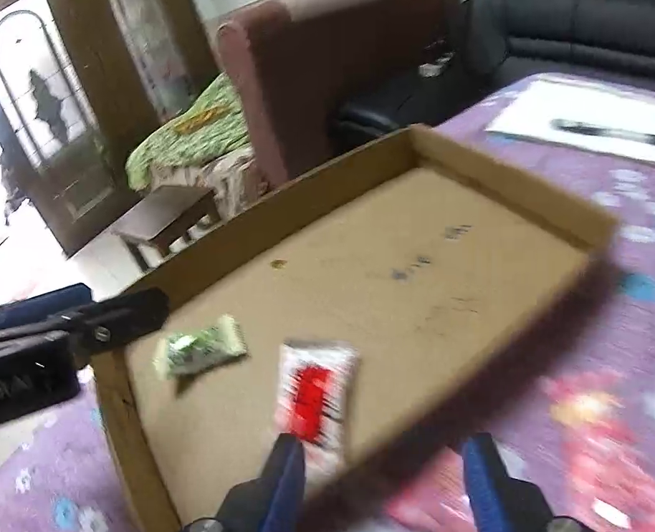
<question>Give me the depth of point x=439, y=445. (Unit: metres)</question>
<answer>0.191 m</answer>
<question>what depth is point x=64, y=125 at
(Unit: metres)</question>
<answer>2.445 m</answer>
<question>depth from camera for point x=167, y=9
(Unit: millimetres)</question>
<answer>2638 mm</answer>
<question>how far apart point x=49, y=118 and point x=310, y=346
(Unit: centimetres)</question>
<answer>297.2 cm</answer>
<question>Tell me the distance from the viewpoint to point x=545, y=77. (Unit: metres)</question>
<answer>0.499 m</answer>
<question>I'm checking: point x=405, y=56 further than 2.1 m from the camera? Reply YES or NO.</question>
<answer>NO</answer>
